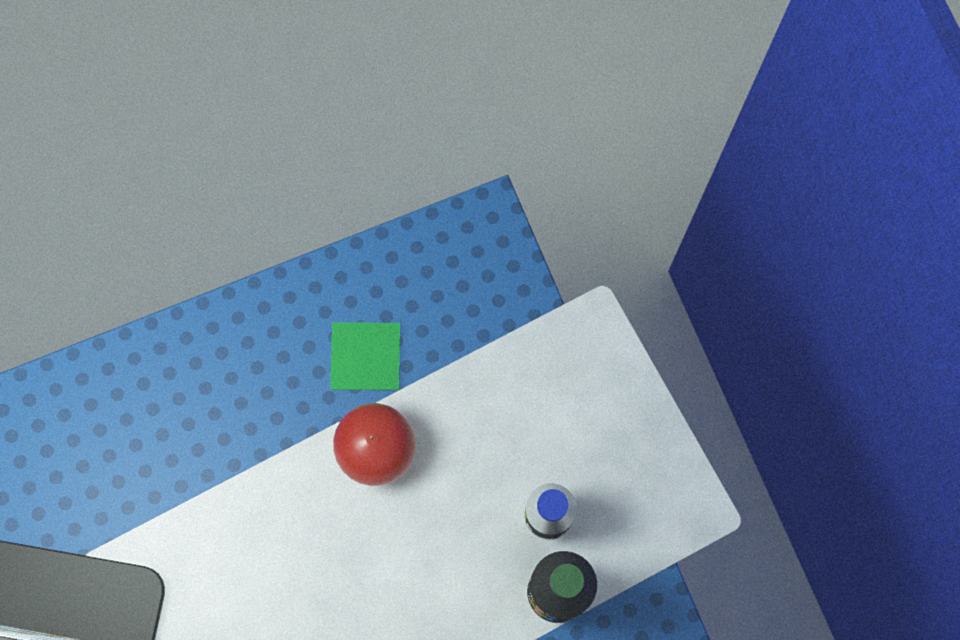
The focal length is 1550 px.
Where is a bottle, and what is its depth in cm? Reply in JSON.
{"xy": [562, 587], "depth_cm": 140.2}
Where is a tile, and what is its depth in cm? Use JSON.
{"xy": [365, 356], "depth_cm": 163.3}
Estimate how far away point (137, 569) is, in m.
1.576
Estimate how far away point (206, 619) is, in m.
1.575
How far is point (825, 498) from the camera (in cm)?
215.6
